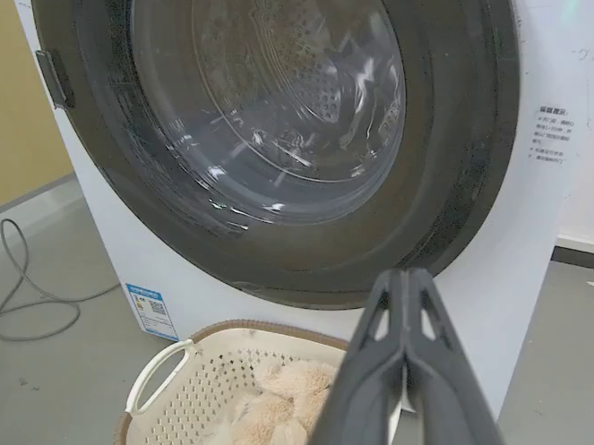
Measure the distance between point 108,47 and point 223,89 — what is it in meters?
0.116

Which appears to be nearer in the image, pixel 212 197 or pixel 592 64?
pixel 592 64

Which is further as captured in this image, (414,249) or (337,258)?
(337,258)

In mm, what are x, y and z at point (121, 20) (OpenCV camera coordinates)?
(-171, -201, 499)

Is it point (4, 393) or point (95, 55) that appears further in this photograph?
point (4, 393)

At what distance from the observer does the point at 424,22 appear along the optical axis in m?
0.328

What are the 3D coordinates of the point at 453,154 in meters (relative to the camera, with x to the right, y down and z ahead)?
(0.129, -0.058, 0.354)

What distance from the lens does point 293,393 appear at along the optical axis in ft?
1.804

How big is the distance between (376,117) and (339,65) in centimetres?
6.1

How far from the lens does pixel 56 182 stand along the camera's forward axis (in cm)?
129.3

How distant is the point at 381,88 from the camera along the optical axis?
0.427 metres

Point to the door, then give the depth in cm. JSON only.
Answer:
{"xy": [470, 119], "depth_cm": 33.1}

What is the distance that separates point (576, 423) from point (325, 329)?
42.6 centimetres

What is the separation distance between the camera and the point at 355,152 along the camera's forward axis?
47.9 cm

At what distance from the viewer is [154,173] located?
56.3cm

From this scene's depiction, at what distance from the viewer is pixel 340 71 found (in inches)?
17.65

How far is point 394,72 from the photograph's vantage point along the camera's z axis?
405 millimetres

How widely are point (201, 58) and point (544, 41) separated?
0.354m
